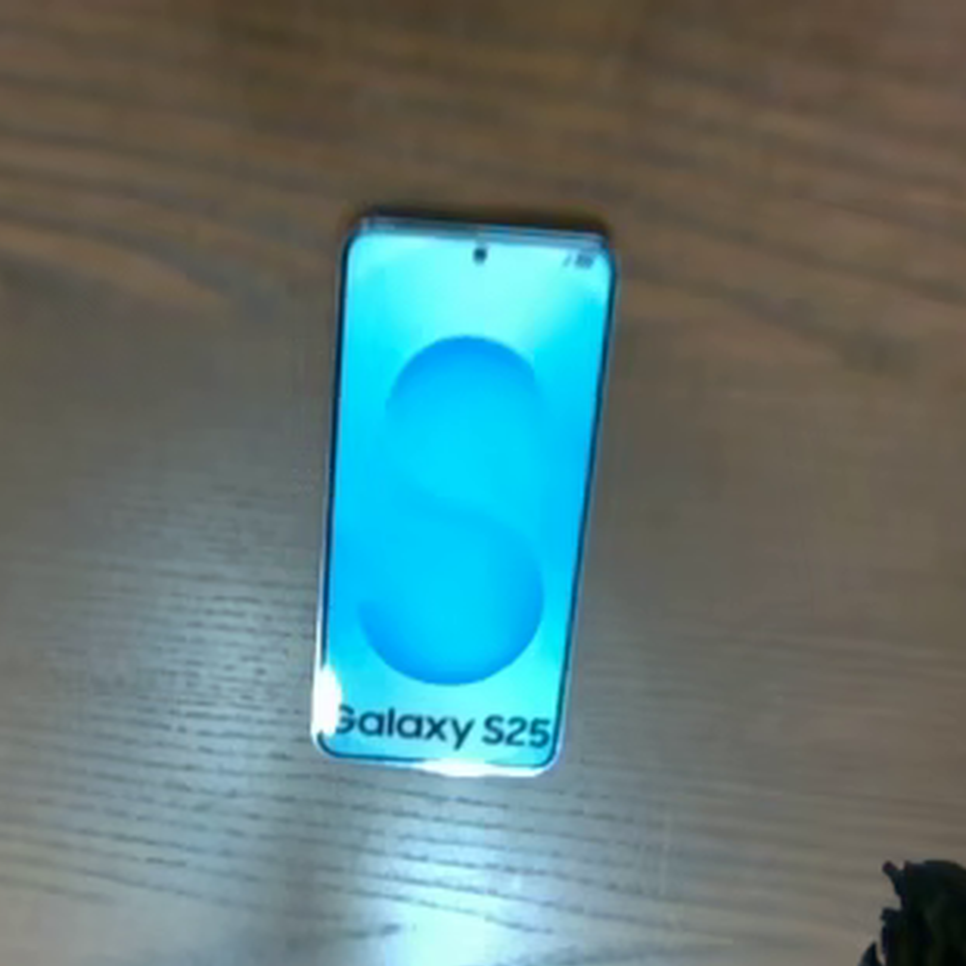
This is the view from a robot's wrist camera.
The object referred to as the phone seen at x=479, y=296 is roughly fifteen centimetres long.
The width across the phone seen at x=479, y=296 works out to seven centimetres.
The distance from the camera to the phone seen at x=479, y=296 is twenty-five centimetres.
